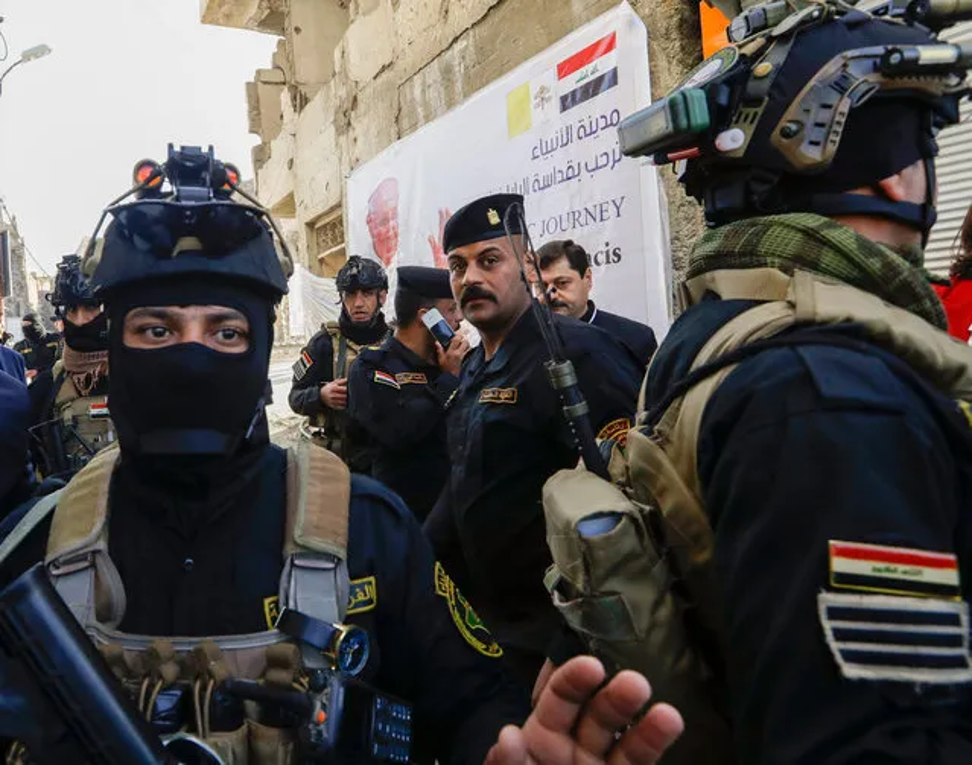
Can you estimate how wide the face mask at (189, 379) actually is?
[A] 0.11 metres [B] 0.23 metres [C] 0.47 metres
[B]
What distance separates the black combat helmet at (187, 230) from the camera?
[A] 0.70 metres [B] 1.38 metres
[B]
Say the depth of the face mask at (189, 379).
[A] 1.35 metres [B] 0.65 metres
[A]
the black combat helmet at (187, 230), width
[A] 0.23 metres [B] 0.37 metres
[A]
